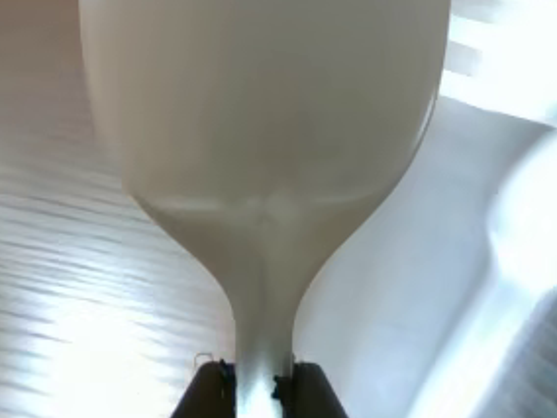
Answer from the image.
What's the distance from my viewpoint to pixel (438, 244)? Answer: Approximately 24.4 cm.
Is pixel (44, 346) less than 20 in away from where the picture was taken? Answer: yes
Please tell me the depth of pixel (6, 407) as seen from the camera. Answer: Somewhere near 22.9 cm.
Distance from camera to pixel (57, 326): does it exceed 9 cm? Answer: yes
